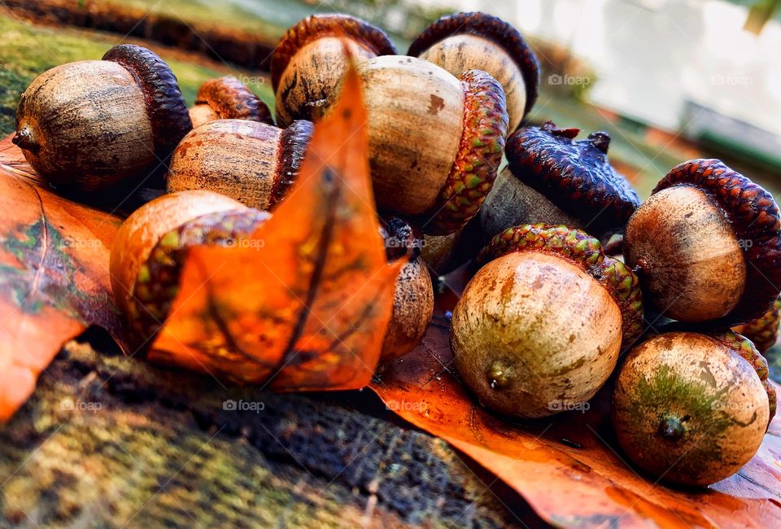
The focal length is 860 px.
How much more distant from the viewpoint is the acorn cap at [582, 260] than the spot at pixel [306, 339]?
about 0.9 inches

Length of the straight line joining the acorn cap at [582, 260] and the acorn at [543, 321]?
about 0.5 inches

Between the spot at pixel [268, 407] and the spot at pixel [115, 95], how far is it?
about 1.6 inches

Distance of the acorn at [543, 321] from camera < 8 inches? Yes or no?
yes

